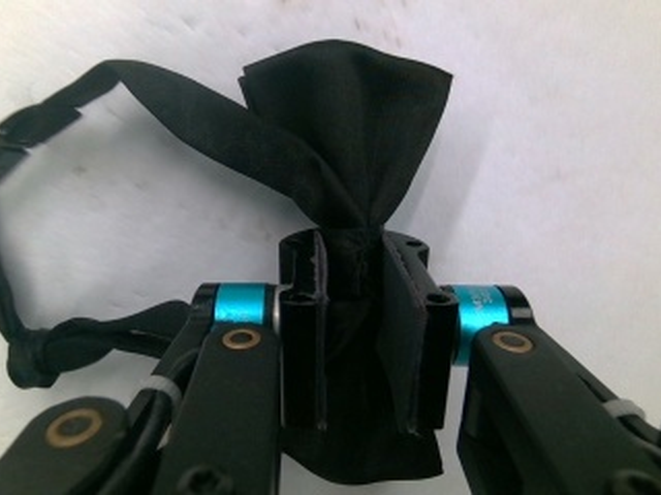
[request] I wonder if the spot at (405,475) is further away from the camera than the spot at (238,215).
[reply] No.
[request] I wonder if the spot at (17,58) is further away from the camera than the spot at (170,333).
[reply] Yes.
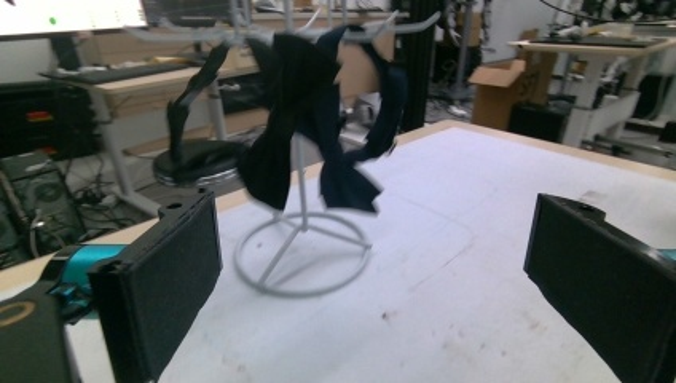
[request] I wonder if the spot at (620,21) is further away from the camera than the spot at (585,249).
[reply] Yes.
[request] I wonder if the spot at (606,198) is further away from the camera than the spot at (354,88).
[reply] No.
